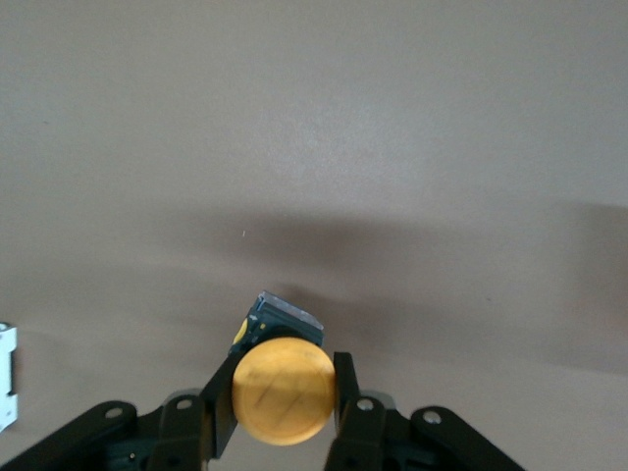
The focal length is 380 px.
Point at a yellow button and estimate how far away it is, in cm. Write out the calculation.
Position in the image: (285, 388)
Opposite edges: (283, 338), (283, 444)
Apparent size = 444 - 338 = 106 px
True size ≈ 3.7 cm
Depth = focal length × true size / apparent size = 380 × 3.7 / 106 = 13.3 cm
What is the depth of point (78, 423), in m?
0.106
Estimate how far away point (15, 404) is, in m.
0.280
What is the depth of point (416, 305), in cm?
25.8
